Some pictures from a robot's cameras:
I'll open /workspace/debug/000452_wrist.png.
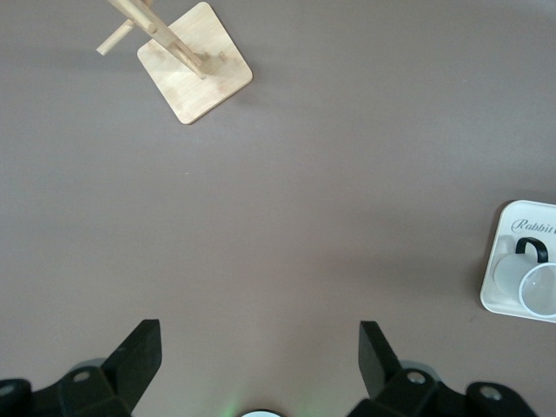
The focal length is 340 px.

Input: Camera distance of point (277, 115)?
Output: approximately 626 millimetres
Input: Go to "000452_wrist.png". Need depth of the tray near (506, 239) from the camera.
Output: approximately 629 millimetres
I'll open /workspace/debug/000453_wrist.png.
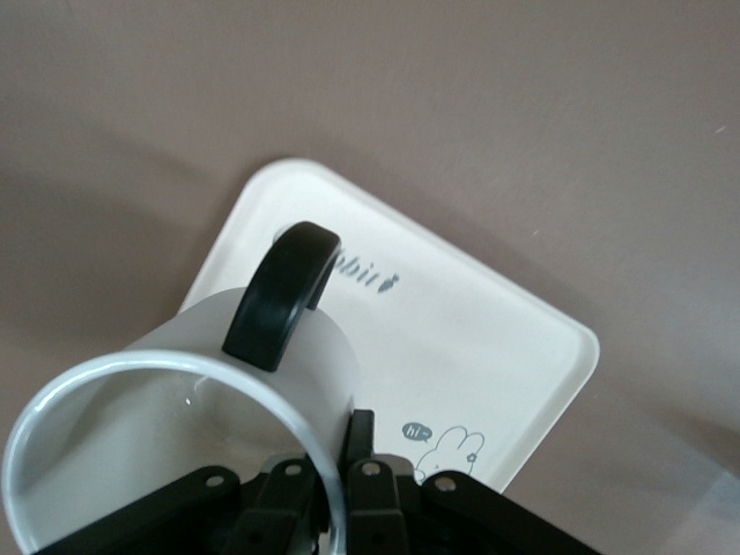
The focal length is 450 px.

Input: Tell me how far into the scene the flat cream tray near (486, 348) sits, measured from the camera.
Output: approximately 343 millimetres
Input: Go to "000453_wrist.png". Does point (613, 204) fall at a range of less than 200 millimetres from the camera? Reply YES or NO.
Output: NO
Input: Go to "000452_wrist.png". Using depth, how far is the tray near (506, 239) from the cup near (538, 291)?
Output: approximately 107 millimetres
